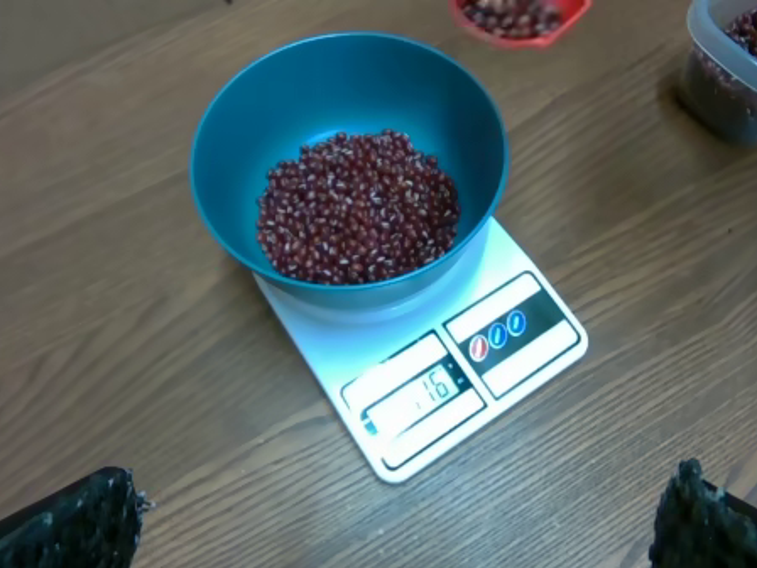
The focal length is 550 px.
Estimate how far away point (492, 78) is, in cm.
44.9
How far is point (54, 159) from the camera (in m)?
0.421
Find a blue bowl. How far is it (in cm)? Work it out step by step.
Location: (353, 83)
Endpoints: (237, 75), (460, 250)
Size in the image = sqrt((460 - 237)^2 + (250 - 75)^2) = 283 px
True size ≈ 16.3 cm
Depth = focal length * true size / size in the image = 550 * 16.3 / 283 = 31.7 cm
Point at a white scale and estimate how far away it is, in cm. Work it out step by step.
Location: (428, 362)
Endpoints: (322, 386), (526, 256)
Size in the image = sqrt((526 - 322)^2 + (386 - 256)^2) = 242 px
True size ≈ 15.2 cm
Depth = focal length * true size / size in the image = 550 * 15.2 / 242 = 34.5 cm
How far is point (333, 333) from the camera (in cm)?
33.1
